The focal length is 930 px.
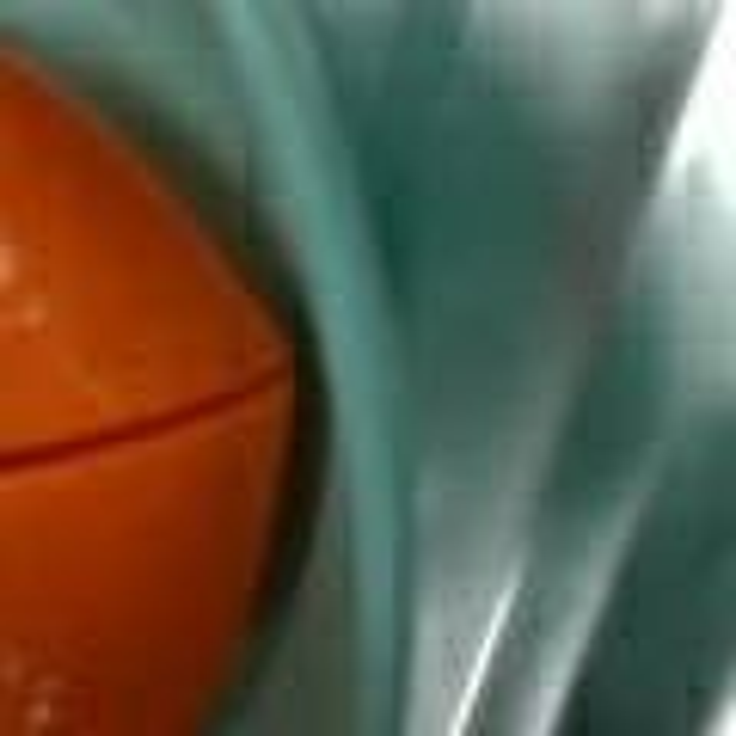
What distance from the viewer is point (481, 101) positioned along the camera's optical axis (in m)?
0.080

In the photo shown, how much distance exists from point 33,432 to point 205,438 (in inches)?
0.43

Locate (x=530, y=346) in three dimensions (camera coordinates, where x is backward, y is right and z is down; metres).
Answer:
(-0.084, 0.012, -0.005)

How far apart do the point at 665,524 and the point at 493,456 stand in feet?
0.055

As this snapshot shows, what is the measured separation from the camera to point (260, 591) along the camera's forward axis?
0.268 feet

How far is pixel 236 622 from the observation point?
7.4 centimetres

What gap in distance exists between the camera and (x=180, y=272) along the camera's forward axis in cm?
6.6

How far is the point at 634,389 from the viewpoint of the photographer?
81 mm

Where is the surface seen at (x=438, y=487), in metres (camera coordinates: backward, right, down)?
(-0.091, 0.004, 0.009)

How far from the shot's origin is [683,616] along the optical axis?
0.082 meters

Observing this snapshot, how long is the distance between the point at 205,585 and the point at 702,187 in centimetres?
5.0

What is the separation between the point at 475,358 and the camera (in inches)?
3.41

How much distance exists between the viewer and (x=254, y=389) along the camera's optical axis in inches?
2.66

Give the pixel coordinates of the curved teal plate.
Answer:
(358, 371)
